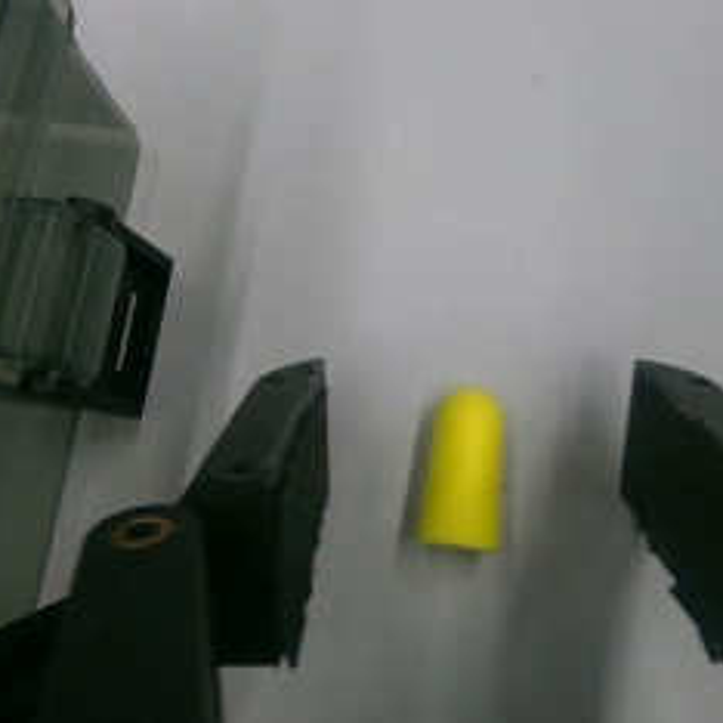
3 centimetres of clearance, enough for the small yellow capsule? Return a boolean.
true
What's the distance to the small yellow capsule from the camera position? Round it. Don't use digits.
ten centimetres
